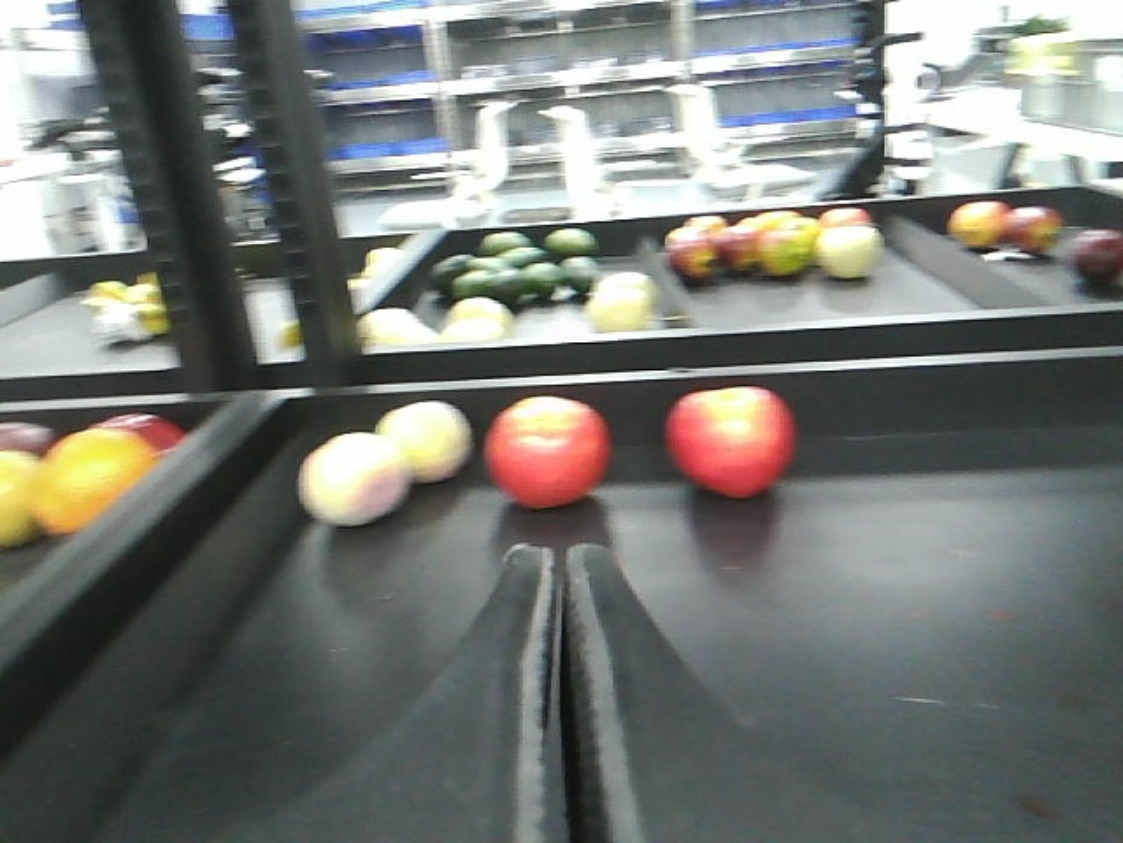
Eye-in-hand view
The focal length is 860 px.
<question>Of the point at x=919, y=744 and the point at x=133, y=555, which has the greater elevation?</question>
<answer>The point at x=133, y=555 is higher.</answer>
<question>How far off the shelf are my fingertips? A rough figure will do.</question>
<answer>The tips are 11 inches up.</answer>
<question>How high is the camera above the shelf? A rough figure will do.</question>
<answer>It's 14 inches up.</answer>
